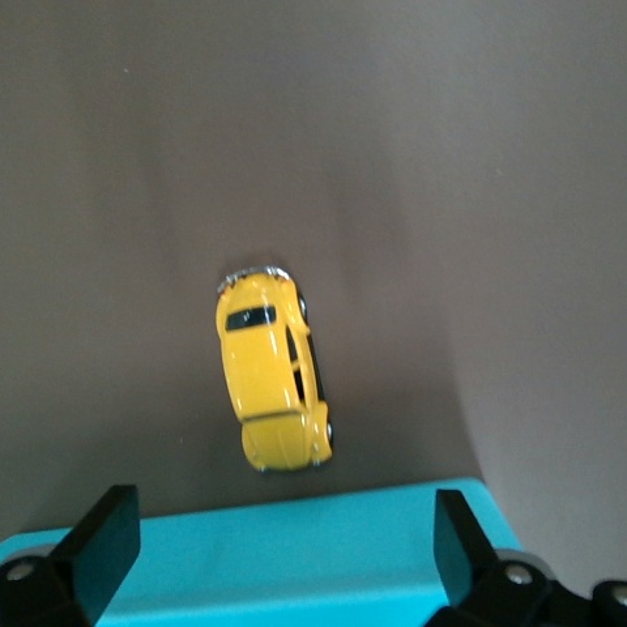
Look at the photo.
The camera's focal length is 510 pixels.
> Where in the image do you see the car, and how far from the camera (in mm)? If something is missing from the image, reply 'unknown'.
(272, 374), 246 mm
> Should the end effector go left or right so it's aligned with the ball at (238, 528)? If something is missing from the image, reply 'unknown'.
unknown
